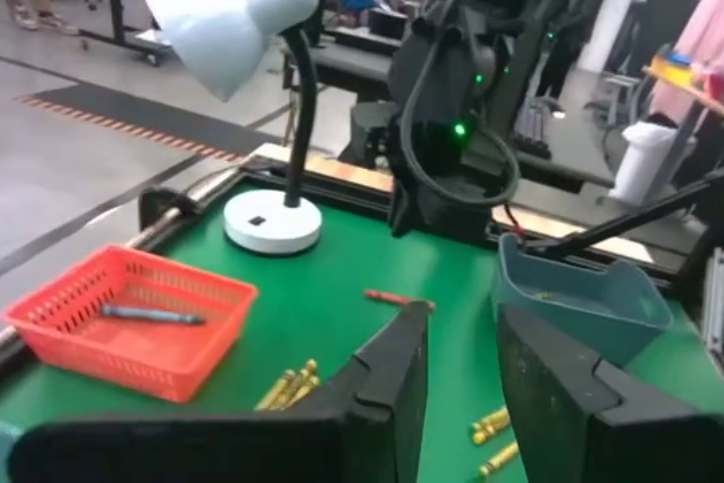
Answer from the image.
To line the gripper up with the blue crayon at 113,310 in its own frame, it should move 304 millimeters to the left and 140 millimeters down.
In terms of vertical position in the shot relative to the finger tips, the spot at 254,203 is further up.
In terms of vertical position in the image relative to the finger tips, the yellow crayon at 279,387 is further down.
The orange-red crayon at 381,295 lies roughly 422 millimeters from the fingertips.
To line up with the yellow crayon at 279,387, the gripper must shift left.
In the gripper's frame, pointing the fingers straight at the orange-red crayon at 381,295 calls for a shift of 64 millimeters to the left and 181 millimeters down.
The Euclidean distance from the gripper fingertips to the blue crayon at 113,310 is 425 millimeters.
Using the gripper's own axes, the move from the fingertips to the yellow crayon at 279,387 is 140 millimeters to the left, 193 millimeters down and 221 millimeters forward.
